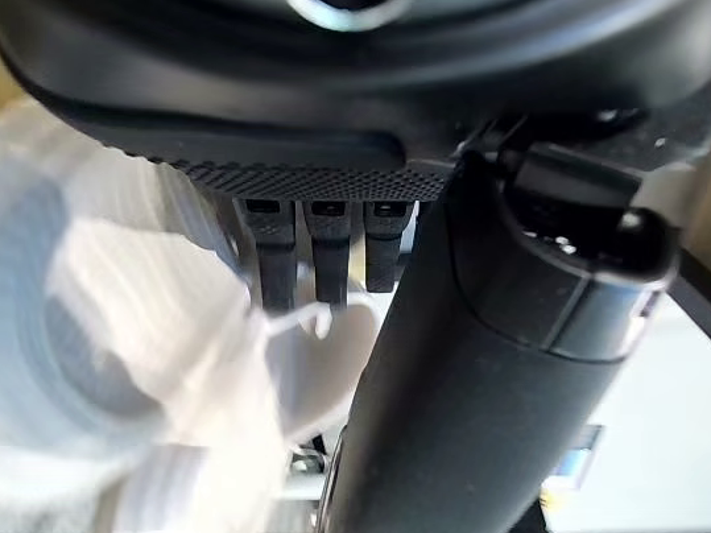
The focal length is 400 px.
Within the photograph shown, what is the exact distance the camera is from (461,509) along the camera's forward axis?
0.07 metres

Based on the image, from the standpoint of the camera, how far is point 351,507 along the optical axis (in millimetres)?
79

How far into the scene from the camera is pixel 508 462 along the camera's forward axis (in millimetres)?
61

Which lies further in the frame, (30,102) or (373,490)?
(30,102)

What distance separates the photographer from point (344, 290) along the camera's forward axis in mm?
160

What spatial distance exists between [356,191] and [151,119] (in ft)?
0.13

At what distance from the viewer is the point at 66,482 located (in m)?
0.11

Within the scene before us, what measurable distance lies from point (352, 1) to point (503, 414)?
0.181ft

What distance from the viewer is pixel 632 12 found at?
39mm

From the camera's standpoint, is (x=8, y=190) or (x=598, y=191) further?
(x=8, y=190)

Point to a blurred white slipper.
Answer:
(86, 335)

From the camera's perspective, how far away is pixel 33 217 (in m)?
0.11

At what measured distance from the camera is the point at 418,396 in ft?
0.20

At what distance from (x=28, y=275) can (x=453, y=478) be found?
11.8 centimetres

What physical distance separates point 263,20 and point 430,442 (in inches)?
2.43

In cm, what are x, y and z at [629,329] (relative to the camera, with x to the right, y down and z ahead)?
(3.4, 0.8, 4.9)

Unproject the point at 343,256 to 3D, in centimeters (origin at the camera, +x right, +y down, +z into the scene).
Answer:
(-0.4, -0.3, 14.2)

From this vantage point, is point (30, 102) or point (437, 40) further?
point (30, 102)
